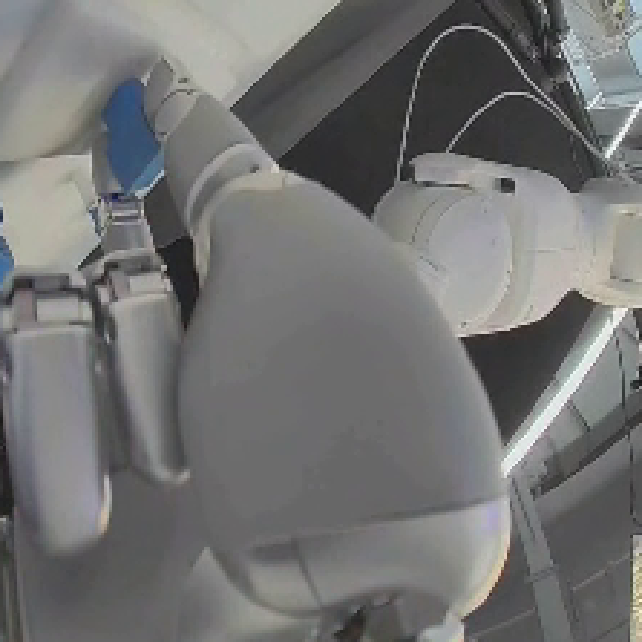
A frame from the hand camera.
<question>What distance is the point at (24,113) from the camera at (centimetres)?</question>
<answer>7.9 cm.</answer>
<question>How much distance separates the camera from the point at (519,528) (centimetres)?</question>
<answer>252.4 cm.</answer>
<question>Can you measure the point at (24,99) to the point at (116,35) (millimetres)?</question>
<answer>31 mm.</answer>
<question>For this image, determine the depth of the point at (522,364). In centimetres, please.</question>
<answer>130.3 cm.</answer>
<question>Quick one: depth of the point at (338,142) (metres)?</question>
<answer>0.640 m.</answer>
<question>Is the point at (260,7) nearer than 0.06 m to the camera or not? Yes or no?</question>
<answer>No.</answer>
